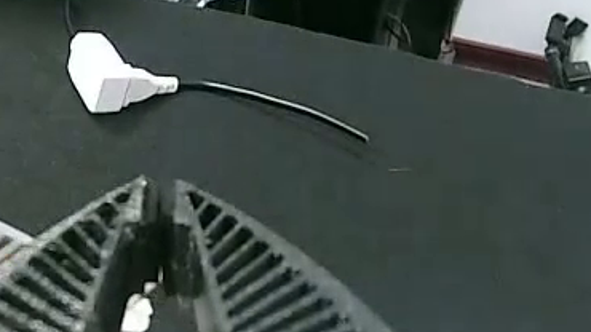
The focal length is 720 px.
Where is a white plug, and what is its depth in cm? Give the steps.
Location: (107, 83)
Endpoints: (95, 113), (125, 63)
Apparent size = sqrt((125 - 95)**2 + (113 - 63)**2) = 58 px
Actual size ~ 3.3 cm
Depth = focal length * actual size / apparent size = 720 * 3.3 / 58 = 41.0 cm
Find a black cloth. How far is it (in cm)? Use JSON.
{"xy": [470, 225], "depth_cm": 35.2}
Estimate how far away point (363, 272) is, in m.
0.324
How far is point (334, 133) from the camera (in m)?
0.400
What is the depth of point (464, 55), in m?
1.723
